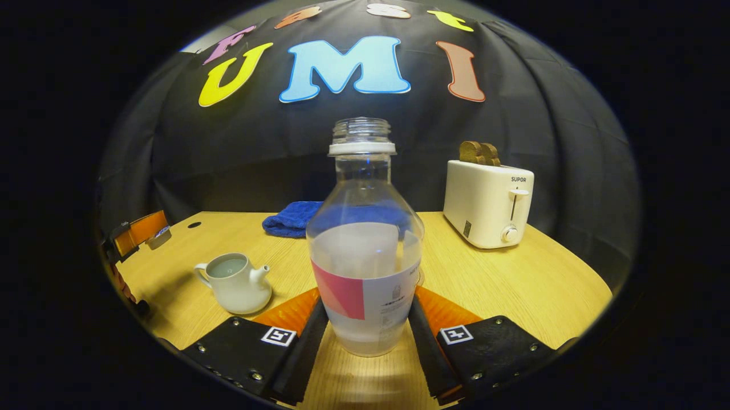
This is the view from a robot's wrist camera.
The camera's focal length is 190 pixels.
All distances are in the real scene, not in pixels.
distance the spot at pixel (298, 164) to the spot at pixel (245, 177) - 17.7 centimeters.
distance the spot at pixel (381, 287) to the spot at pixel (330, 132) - 41.0 centimeters.
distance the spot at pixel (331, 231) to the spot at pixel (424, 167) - 40.6 centimeters.
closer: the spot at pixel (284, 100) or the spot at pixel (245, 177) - The spot at pixel (284, 100).
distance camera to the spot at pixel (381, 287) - 7.1 centimeters.
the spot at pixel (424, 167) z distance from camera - 42.3 centimeters.
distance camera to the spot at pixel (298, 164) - 41.3 centimeters.
